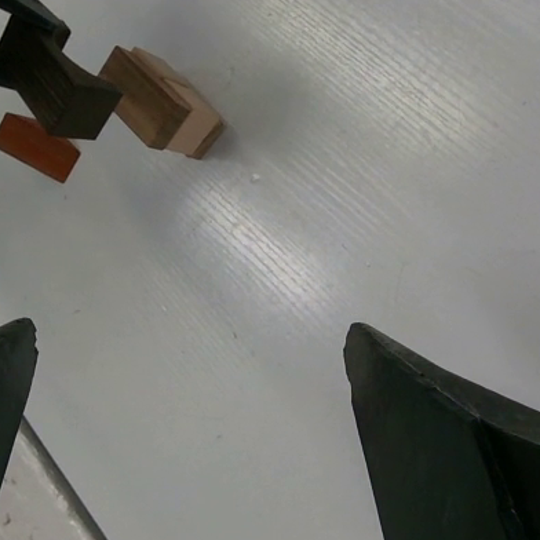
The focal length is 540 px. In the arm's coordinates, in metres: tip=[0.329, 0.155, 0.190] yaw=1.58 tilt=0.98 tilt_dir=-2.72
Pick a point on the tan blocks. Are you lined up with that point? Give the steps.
Tan blocks: at (163, 102)
Going straight down, the gripper lands at: (366, 296)
Gap right in the image ≈ -0.093 m
Gap up in the image ≈ 0.107 m
Image right, in the arm's axes = (cos(yaw), sin(yaw)) = (cos(1.58), sin(1.58)) = (-0.009, 1.000)
Image up, in the arm's axes = (-sin(yaw), cos(yaw)) = (-1.000, -0.009)
Move = gap right · image right + gap up · image up = -0.093 · (-0.009, 1.000) + 0.107 · (-1.000, -0.009) = (-0.106, -0.094) m
Target = tip + move = (0.329, 0.155) + (-0.106, -0.094) = (0.223, 0.061) m
Length of the move = √((-0.106)² + (-0.094)²) = 0.142 m
Lined up (within 0.02 m)? 0.142 ≥ 0.02, so no
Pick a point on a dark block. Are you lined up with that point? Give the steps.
Dark block: at (70, 92)
Going straight down, the gripper lands at: (366, 296)
Gap right in the image ≈ -0.094 m
Gap up in the image ≈ 0.094 m
Image right, in the arm's axes = (cos(yaw), sin(yaw)) = (cos(1.58), sin(1.58)) = (-0.009, 1.000)
Image up, in the arm's axes = (-sin(yaw), cos(yaw)) = (-1.000, -0.009)
Move = gap right · image right + gap up · image up = -0.094 · (-0.009, 1.000) + 0.094 · (-1.000, -0.009) = (-0.093, -0.095) m
Target = tip + move = (0.329, 0.155) + (-0.093, -0.095) = (0.236, 0.060) m
Length of the move = √((-0.093)² + (-0.095)²) = 0.133 m
Lined up (within 0.02 m)? 0.133 ≥ 0.02, so no
